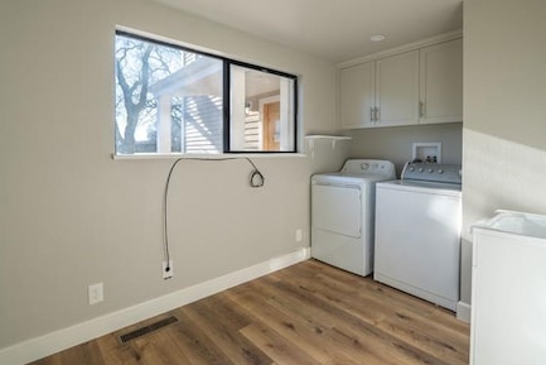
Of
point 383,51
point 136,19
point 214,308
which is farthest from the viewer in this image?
point 383,51

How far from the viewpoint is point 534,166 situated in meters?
1.78

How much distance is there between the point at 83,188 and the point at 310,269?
221 cm

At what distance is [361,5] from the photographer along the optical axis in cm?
202

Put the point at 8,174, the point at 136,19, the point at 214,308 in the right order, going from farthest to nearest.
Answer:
the point at 214,308, the point at 136,19, the point at 8,174

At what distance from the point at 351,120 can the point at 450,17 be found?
1438 millimetres

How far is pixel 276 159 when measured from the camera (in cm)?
294

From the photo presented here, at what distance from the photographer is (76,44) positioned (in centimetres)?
175

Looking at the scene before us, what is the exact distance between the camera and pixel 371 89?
122 inches

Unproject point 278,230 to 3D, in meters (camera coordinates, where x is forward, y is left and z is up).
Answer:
(3.04, -0.06, -0.47)

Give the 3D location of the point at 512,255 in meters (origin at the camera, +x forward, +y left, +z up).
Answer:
(1.31, -1.10, -0.32)

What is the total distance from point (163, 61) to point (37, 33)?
776mm

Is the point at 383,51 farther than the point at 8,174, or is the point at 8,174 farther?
the point at 383,51

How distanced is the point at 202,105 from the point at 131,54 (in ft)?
2.19

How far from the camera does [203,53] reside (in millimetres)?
2402

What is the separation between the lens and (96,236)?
6.46 ft

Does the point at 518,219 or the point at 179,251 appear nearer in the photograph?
the point at 518,219

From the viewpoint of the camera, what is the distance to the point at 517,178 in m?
1.85

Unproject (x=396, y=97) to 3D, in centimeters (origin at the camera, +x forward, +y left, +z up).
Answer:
(288, -132, 92)

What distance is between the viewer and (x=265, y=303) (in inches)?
95.6

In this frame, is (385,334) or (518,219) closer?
(518,219)

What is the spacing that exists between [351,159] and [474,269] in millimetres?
2214

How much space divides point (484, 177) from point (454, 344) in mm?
1121
